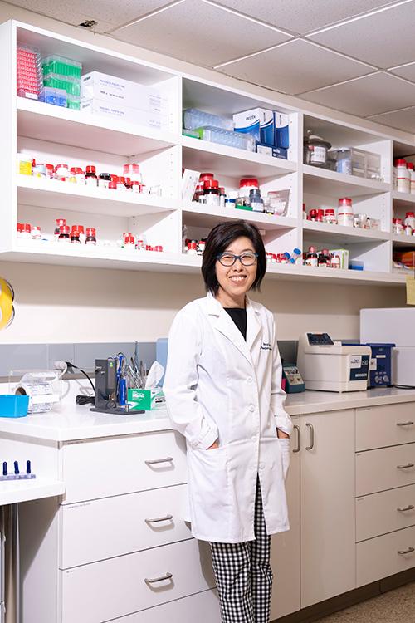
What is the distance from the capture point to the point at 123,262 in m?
2.86

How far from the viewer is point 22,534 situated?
8.08ft

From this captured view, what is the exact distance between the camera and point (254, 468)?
2412 mm

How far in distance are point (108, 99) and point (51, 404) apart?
1.14 meters

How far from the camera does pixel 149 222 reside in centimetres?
306

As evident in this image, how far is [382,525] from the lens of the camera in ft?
11.0

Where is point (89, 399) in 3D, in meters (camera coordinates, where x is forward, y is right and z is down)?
(2.86, -0.45, 0.34)

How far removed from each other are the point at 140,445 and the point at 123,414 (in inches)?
6.6

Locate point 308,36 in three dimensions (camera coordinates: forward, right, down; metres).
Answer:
(3.12, 0.42, -1.15)

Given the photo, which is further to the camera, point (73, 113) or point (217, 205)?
point (217, 205)

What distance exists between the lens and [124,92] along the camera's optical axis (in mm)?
2848

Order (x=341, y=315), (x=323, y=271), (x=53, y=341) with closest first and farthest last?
(x=53, y=341) < (x=323, y=271) < (x=341, y=315)

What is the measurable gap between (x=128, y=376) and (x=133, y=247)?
0.49 meters

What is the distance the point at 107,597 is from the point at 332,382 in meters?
1.62

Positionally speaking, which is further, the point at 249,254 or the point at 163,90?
the point at 163,90

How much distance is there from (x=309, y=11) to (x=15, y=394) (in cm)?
181

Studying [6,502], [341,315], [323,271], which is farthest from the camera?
[341,315]

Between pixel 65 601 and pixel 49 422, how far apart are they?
545mm

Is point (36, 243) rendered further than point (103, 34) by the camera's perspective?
No

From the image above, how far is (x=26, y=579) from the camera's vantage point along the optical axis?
2.41m

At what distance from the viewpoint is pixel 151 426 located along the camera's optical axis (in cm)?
245

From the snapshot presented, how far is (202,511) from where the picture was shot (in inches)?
93.6

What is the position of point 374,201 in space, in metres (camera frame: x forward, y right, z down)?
(4.01, 0.89, -0.59)
